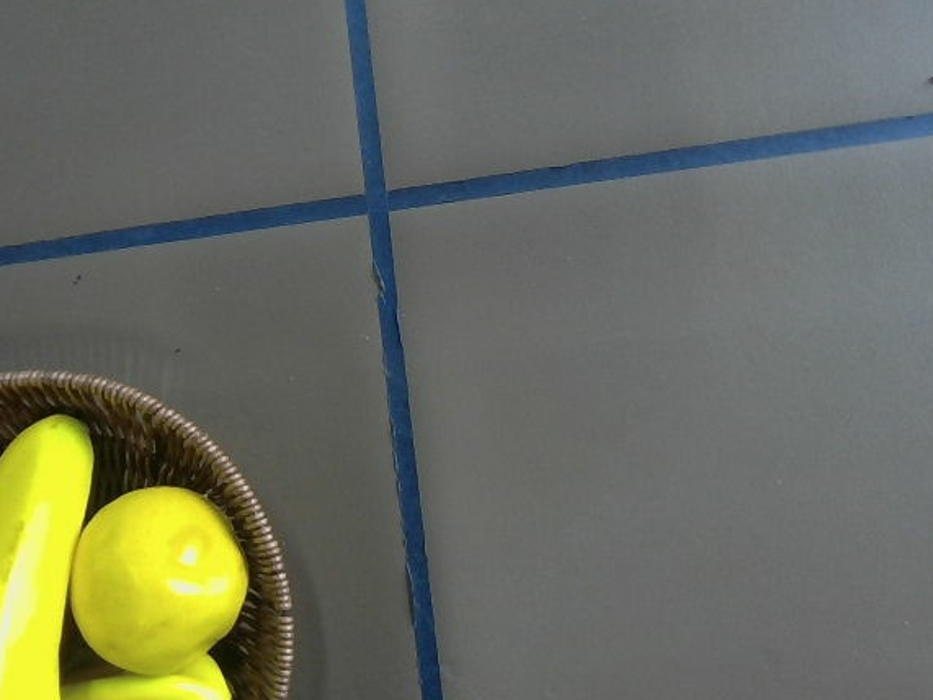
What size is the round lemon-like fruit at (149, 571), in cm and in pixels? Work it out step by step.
Real size ≈ 7.4 cm
Edges: (109, 503), (200, 654)
Apparent size = √((200 - 109)² + (654 - 503)²) = 176 px
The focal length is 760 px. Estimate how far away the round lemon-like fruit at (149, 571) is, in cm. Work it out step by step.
Distance from the camera = focal length · real size / apparent size = 760 · 7.4 / 176 = 32.0 cm
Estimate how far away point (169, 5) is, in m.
0.382
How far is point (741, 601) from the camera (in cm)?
35.0
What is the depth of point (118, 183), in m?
0.385
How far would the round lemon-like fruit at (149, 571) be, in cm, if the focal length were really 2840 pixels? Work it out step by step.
Distance from the camera = focal length · real size / apparent size = 2840 · 7.4 / 176 = 119.4 cm
